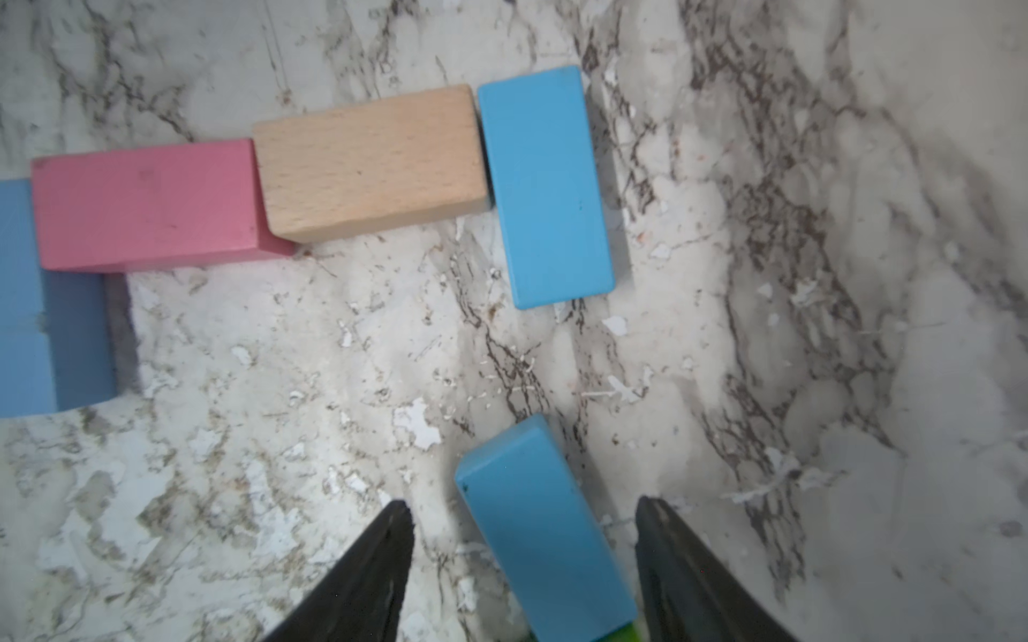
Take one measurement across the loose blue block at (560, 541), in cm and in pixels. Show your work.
True size ≈ 2.9 cm
Edge pixels: (503, 571), (597, 523)
Apparent size = √((597 - 503)² + (571 - 523)²) = 106 px
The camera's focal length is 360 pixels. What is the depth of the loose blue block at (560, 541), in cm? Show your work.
Depth = focal length × true size / apparent size = 360 × 2.9 / 106 = 9.8 cm
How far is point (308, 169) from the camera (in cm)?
9.7
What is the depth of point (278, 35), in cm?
11.0
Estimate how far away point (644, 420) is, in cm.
11.3
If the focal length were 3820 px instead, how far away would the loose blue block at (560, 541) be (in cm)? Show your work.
Depth = focal length × true size / apparent size = 3820 × 2.9 / 106 = 104.5 cm
